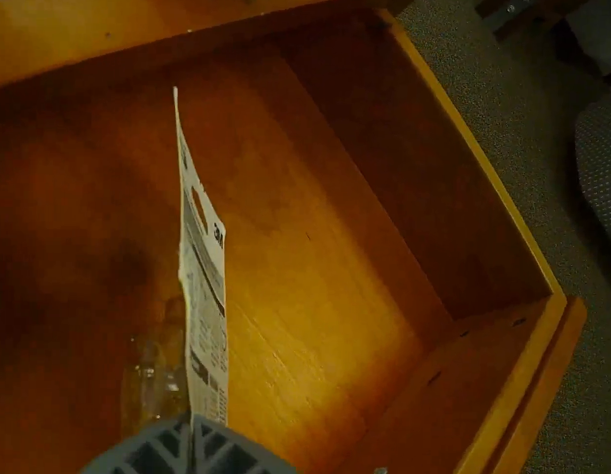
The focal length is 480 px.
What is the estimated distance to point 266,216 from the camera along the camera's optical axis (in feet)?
0.965

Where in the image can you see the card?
(205, 295)

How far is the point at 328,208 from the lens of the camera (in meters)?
0.329

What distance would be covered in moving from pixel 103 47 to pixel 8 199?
10.3 centimetres

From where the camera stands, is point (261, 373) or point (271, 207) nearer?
point (261, 373)

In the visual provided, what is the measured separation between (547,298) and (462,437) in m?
0.130

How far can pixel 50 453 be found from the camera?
170mm

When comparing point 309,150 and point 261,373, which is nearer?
point 261,373

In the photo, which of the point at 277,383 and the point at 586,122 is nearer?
the point at 277,383

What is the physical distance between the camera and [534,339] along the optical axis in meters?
0.284

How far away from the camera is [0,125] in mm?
208

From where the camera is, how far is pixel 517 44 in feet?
7.411

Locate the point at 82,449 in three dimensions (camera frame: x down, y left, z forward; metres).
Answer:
(0.090, 0.091, 0.180)

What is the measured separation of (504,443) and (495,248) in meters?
0.136

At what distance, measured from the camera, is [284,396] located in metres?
0.255

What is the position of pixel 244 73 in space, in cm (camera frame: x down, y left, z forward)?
(-11.0, 3.8, 32.7)

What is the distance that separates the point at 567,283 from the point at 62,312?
5.984 feet

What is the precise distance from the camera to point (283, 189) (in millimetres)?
310
